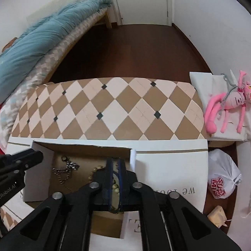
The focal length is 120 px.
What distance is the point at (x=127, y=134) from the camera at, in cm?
22.7 centimeters.

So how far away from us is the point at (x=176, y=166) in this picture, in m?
0.191 meters.

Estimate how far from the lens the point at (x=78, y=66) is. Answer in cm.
106.9 centimeters.

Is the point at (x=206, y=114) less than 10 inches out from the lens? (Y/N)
N.

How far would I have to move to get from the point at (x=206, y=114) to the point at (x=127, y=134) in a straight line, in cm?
45.5 centimeters.

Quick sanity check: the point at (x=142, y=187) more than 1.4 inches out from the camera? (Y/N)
Y.

